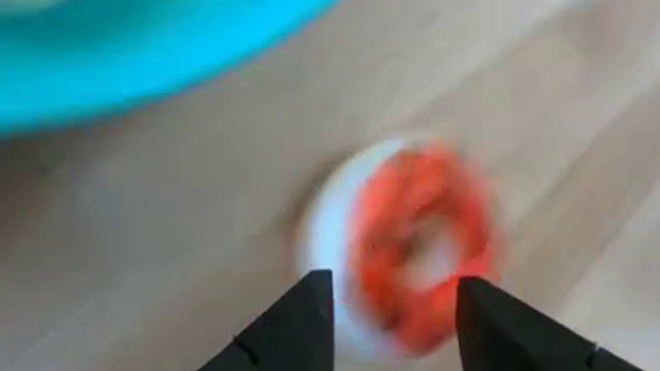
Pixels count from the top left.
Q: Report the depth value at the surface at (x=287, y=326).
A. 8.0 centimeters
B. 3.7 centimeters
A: A
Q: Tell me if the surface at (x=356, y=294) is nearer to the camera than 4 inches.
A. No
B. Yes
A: A
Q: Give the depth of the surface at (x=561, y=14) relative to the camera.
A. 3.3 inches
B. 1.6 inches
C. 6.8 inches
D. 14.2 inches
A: C
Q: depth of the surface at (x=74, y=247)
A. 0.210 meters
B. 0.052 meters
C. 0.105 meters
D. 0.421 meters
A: C
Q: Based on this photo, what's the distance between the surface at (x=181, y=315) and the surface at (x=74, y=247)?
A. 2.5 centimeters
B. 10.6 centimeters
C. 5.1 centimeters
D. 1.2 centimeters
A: A
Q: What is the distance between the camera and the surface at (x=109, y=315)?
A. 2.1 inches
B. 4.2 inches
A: B
